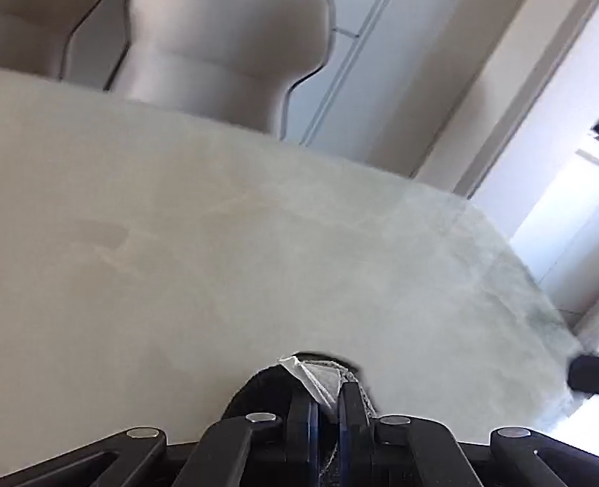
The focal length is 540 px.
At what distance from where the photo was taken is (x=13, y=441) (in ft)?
0.777

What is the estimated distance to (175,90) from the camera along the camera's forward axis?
3.568ft

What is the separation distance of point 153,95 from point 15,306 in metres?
0.847

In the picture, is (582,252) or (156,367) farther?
(582,252)

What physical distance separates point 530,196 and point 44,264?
1383 mm

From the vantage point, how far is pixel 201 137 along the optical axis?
575 millimetres

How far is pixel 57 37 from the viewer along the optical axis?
92.4 cm

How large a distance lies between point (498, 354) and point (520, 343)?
0.167 ft

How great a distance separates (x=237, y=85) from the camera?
1.134 meters

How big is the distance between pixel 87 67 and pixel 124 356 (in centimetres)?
97.3

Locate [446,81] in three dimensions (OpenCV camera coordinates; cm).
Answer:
(40.3, -45.2, 143.5)

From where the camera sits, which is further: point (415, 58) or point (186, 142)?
point (415, 58)

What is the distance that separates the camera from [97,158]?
46.2 centimetres

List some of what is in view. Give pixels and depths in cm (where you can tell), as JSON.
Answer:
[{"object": "towel", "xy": [317, 378]}, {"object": "table", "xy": [33, 240], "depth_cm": 35.2}]

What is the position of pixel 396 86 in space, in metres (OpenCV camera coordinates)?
(0.258, -0.425, 1.424)

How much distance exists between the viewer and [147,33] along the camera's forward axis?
1.004 meters

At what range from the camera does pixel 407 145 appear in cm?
155.1

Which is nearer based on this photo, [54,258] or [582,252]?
[54,258]
